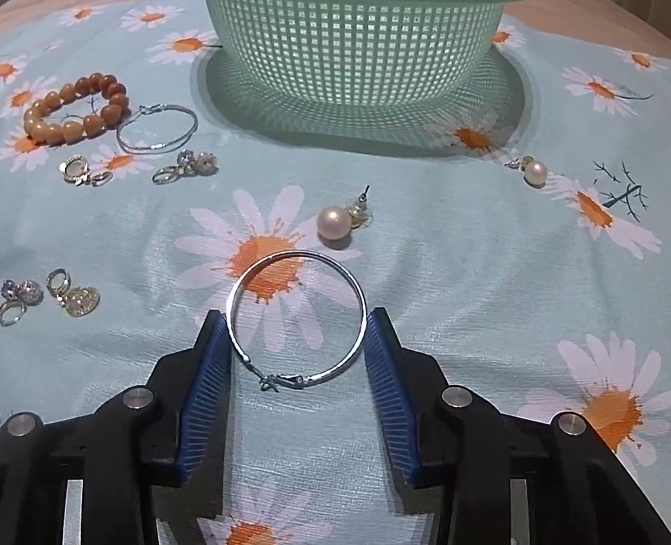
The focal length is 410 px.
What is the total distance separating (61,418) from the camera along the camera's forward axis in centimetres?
9.8

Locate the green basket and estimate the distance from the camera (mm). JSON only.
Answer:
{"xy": [351, 47], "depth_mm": 151}

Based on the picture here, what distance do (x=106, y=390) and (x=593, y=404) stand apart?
15.1 cm

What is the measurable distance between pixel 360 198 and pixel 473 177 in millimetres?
57

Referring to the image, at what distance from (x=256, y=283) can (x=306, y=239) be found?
0.080 ft

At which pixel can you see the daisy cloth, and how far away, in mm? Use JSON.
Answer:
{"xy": [587, 310], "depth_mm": 125}

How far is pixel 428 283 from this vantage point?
0.132 meters

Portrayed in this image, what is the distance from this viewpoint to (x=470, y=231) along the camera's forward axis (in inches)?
5.83

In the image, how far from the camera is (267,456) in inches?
3.95

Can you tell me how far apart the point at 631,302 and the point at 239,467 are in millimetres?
147

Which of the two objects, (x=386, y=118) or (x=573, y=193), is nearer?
(x=573, y=193)

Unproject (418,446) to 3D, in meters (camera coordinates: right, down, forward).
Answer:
(0.016, 0.033, 0.071)

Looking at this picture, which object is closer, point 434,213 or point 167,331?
point 167,331

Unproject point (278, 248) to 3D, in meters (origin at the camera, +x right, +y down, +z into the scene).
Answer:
(-0.019, -0.008, 0.137)

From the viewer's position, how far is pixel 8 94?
0.702ft

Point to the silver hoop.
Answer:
(297,318)

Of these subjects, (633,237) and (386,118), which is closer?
(633,237)

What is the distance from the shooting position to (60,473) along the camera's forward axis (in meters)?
0.061

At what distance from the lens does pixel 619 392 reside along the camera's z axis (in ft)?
0.351

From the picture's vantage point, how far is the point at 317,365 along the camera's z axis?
0.373 ft
